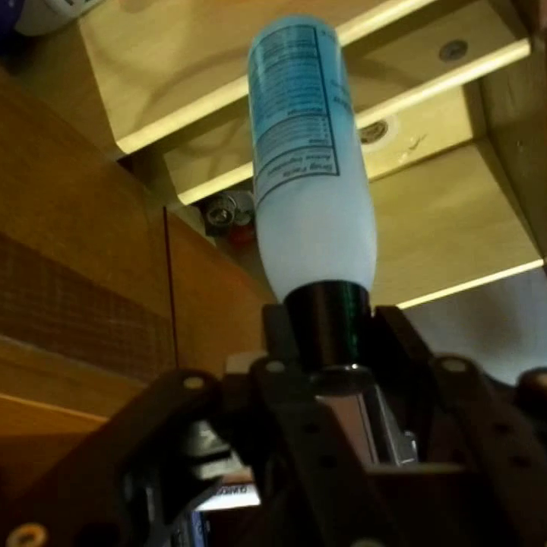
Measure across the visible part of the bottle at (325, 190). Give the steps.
Actual span ≈ 3.6 cm
Edges: (255, 198), (367, 186)
Span in pixels = √((367 − 255)² + (198 − 186)²) = 113 px
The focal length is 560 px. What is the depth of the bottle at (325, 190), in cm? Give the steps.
Depth = focal length × actual span ÷ span in pixels = 560 × 3.6 ÷ 113 = 17.8 cm
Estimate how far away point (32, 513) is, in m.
0.084
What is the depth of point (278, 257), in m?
0.167
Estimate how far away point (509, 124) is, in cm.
42.5
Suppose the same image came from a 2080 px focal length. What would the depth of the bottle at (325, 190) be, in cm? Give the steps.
Depth = focal length × actual span ÷ span in pixels = 2080 × 3.6 ÷ 113 = 66.3 cm
